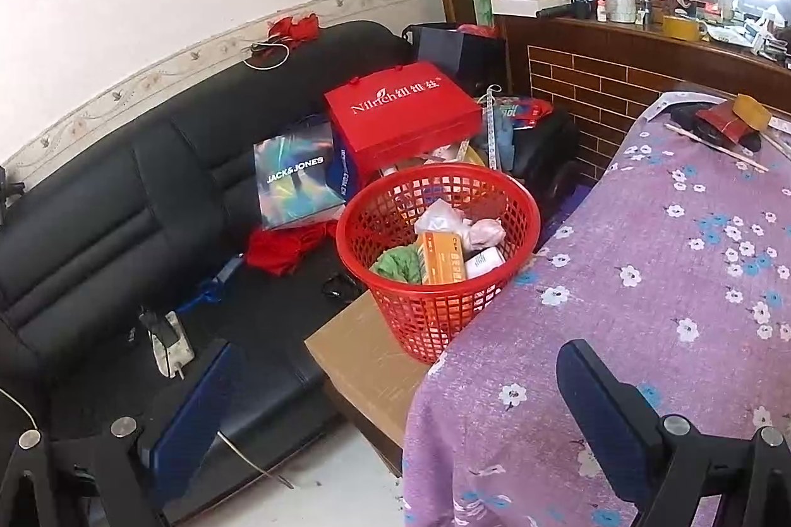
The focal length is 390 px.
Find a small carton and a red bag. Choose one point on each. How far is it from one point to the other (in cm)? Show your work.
Small carton: pixel (440, 251), depth ≈ 41.7 cm
Red bag: pixel (401, 112), depth ≈ 98.3 cm
Offset across the image ≈ 33.6 cm
Depth offset = 98.3 − 41.7 = 56.6 cm
Total distance = √(offset across the image² + depth offset²) = √(33.6² + 56.6²) = 65.8 cm
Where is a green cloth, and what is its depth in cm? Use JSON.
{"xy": [401, 263], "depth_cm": 41.8}
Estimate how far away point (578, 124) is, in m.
1.169
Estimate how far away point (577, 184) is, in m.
1.232
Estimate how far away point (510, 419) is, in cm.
24.6
